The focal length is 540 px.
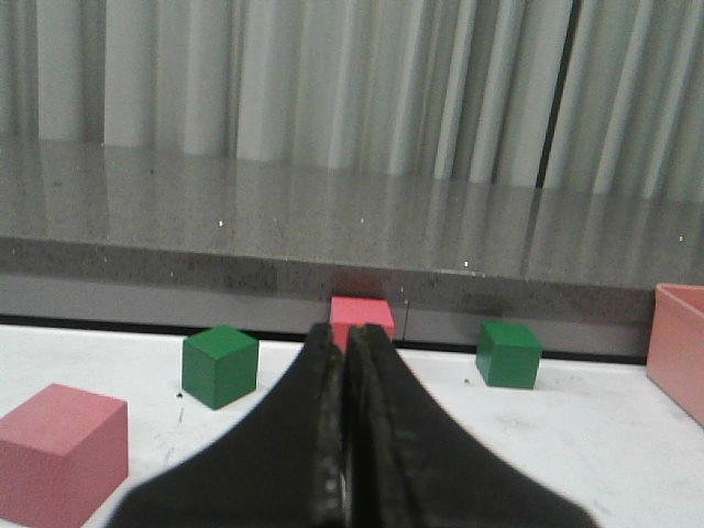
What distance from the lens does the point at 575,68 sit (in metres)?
1.143

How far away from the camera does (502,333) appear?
0.552 m

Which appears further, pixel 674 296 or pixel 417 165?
pixel 417 165

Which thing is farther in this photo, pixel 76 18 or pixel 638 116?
pixel 638 116

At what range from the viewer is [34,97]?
1122mm

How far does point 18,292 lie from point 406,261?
413 millimetres

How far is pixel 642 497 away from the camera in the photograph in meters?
0.411

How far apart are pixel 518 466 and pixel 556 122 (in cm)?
92.0

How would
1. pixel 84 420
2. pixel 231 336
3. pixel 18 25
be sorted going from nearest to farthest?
pixel 84 420 < pixel 231 336 < pixel 18 25

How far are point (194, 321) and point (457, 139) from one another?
0.793 metres

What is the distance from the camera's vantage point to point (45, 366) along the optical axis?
0.499 meters

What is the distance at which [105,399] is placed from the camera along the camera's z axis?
0.364 metres

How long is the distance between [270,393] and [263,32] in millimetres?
1101

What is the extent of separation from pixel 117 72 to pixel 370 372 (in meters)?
1.153

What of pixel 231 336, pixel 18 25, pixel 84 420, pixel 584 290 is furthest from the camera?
pixel 18 25

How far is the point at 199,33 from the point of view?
3.570ft

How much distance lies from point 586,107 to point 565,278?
72.4 centimetres

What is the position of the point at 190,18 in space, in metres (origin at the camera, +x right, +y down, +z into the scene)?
(-0.320, -0.438, 1.075)

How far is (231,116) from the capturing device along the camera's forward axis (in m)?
1.187

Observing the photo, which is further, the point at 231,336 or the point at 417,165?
the point at 417,165

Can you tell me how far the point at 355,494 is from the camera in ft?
0.298

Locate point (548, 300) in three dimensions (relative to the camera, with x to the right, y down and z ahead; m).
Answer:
(0.214, 0.067, 0.592)

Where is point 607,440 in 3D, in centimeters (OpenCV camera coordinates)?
(22.4, 17.6, 47.8)
